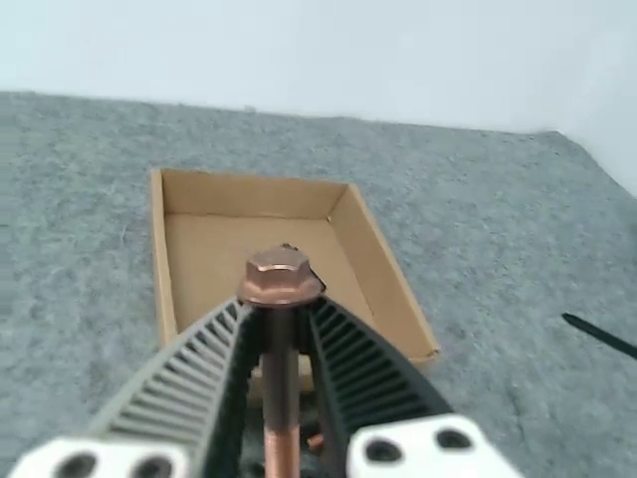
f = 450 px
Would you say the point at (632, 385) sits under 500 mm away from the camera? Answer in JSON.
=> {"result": true}
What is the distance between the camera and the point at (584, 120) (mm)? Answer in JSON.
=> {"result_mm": 686}
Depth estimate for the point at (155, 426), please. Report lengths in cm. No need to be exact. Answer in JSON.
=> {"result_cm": 8}
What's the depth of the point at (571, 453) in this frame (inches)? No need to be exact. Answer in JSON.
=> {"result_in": 11}
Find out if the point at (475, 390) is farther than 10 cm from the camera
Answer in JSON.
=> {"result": true}
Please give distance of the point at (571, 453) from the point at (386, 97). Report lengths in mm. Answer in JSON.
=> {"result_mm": 405}
